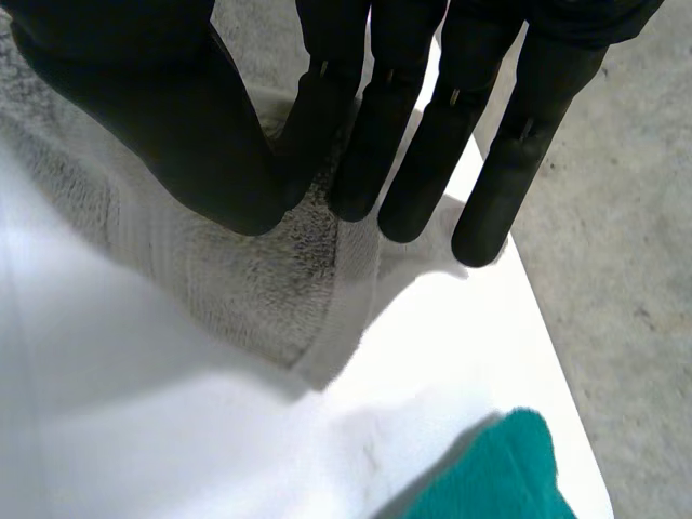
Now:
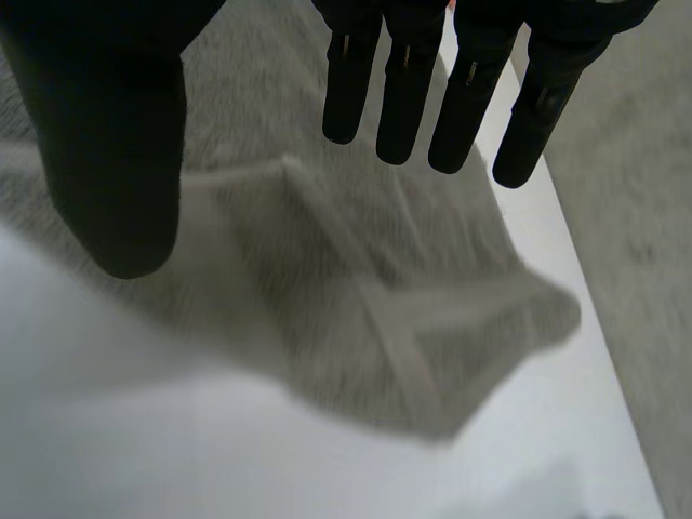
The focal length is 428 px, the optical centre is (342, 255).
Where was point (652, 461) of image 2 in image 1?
[564, 359]
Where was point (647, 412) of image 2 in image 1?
[558, 316]
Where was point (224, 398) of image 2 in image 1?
[60, 315]
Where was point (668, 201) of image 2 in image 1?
[567, 112]
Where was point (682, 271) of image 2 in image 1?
[582, 179]
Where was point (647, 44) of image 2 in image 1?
out of view
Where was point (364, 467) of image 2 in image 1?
[247, 379]
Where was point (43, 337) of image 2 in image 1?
out of view
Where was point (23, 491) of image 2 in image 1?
out of view
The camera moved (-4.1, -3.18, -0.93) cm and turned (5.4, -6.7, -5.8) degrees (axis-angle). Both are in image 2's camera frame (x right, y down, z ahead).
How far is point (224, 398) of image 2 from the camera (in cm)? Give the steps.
In image 1: (60, 315)
Lens distortion: small
Without the rotation = (60, 315) rotated by (-5.4, 6.7, 5.8) degrees = (117, 326)
Parallax in x = 117 − 224 = -107 px
Pixels from centre = 117 − 342 = -225 px
Depth = (focal length × move right − pixels from centre × move ahead) / parallax = (428 × (-4.1) − (-225) × (-0.93)) / (-107) = (-1754.8 − 209.25) / (-107) = -1964.05 / (-107) = 18.4 cm
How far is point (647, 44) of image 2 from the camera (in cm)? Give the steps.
In image 1: out of view, so can't triangulate
Estimated depth ≈ 53.0 cm
